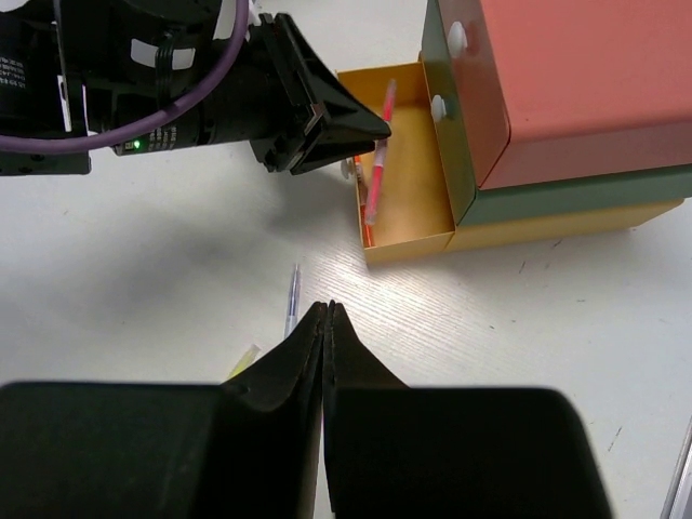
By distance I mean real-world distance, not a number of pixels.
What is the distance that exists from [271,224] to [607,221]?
1.058ft

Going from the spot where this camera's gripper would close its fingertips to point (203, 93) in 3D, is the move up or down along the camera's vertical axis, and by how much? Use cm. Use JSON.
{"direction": "up", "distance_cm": 11.5}

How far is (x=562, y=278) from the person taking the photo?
1.368ft

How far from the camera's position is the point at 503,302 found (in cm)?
41.4

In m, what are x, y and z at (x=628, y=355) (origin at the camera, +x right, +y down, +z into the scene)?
(0.267, 0.084, 0.396)

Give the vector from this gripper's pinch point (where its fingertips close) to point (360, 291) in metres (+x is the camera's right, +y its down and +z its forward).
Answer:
(0.020, 0.009, 0.272)

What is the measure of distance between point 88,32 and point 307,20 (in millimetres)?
375

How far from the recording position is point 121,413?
0.032m

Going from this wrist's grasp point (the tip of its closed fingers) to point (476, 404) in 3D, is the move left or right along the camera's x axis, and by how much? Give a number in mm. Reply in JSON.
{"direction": "right", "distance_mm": 17}

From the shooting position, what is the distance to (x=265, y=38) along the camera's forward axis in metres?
0.289

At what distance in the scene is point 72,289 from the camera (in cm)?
43.4

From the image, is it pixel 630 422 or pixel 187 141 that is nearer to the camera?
pixel 187 141

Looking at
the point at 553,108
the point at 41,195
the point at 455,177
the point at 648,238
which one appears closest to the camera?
the point at 553,108

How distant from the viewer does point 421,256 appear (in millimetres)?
429

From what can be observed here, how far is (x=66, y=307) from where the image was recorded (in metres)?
0.429

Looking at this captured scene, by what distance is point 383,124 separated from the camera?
349 mm

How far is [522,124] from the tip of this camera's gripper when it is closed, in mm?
150

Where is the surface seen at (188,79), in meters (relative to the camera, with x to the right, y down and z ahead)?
(-0.085, -0.101, 0.227)

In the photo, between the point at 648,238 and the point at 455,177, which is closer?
the point at 455,177

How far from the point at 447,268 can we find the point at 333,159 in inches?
6.29

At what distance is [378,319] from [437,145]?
19.7 centimetres

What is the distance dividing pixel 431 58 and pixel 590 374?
32.3 centimetres

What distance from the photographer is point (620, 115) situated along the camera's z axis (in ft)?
0.724

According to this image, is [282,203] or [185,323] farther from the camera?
[282,203]

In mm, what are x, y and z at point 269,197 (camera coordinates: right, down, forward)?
(-82, -73, 451)

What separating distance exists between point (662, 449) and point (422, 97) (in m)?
0.411

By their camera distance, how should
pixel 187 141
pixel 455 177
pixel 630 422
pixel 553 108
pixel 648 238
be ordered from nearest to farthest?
pixel 553 108, pixel 187 141, pixel 455 177, pixel 630 422, pixel 648 238
